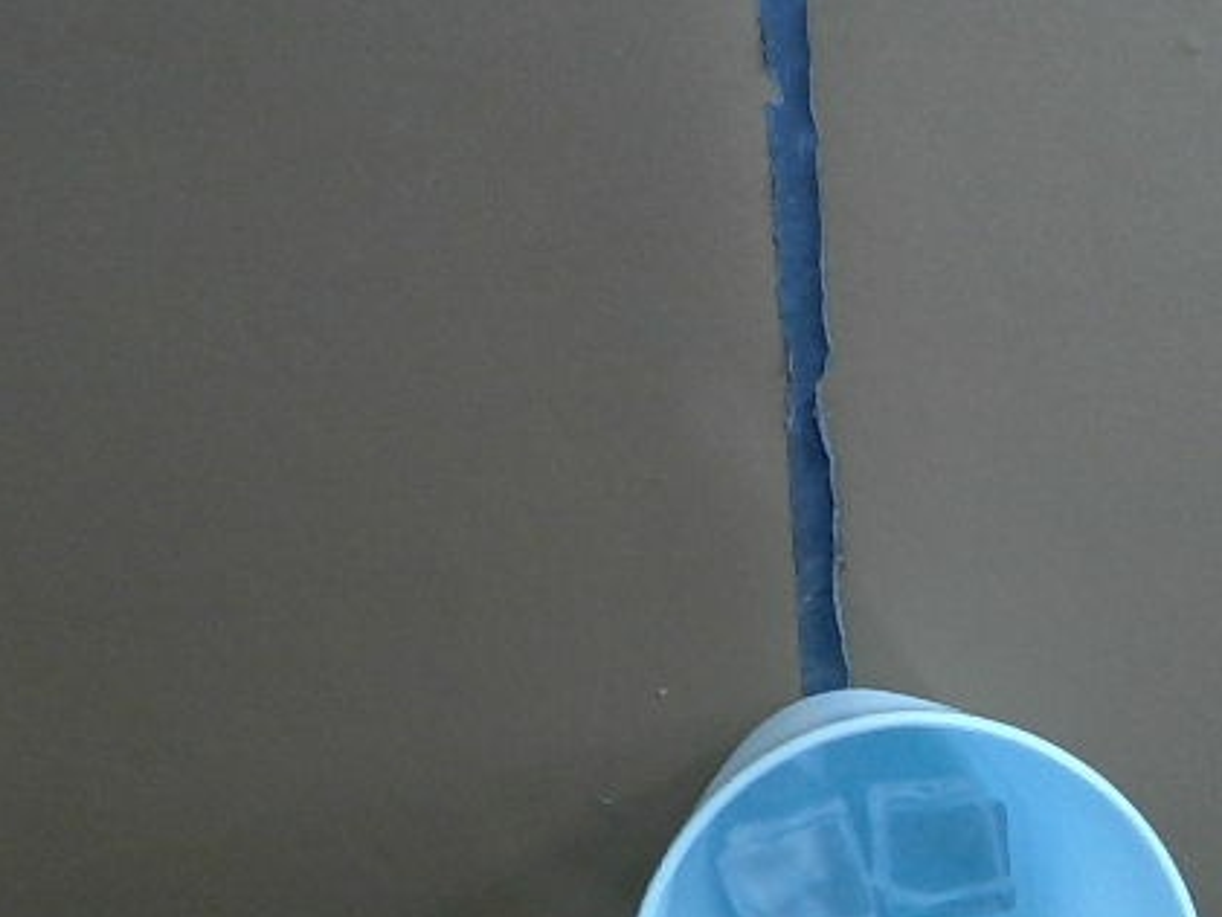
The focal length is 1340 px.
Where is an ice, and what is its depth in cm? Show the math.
Position in the image: (796, 880)
Opposite edges: (732, 906), (862, 863)
Apparent size = √((862 - 732)² + (906 - 863)²) = 137 px
Physical size ≈ 2.5 cm
Depth = focal length · physical size / apparent size = 1340 · 2.5 / 137 = 24.5 cm
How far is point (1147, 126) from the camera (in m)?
0.260
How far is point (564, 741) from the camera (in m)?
0.256
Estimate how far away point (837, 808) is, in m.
0.247
